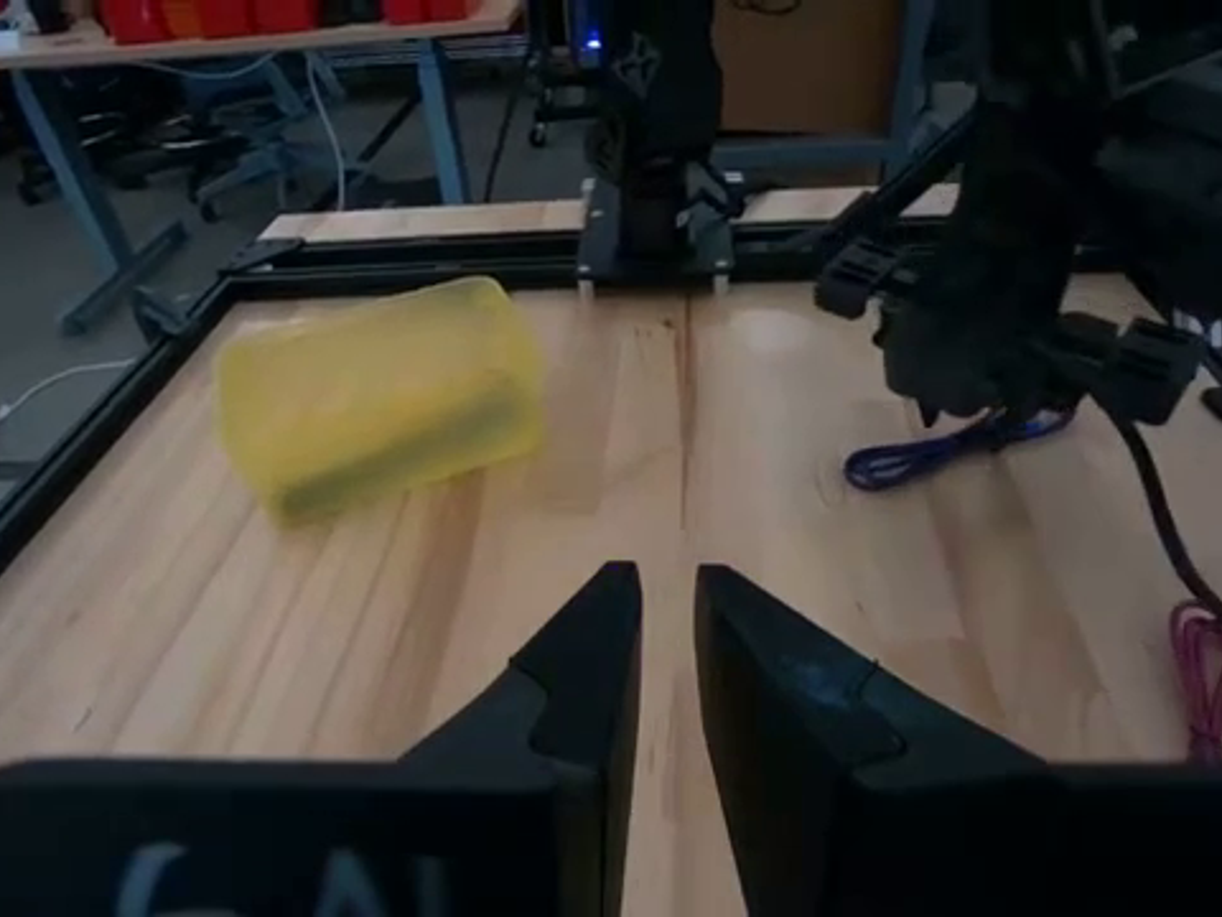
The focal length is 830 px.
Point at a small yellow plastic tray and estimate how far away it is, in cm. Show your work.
Position in the image: (380, 393)
Edges: (225, 442), (538, 352)
Size in the image = √((538 − 225)² + (442 − 352)²) = 326 px
Real size ≈ 18.5 cm
Distance = focal length × real size ÷ size in the image = 830 × 18.5 ÷ 326 = 47.1 cm
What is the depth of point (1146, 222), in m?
0.31
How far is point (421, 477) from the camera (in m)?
0.49
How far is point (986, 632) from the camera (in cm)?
38.3
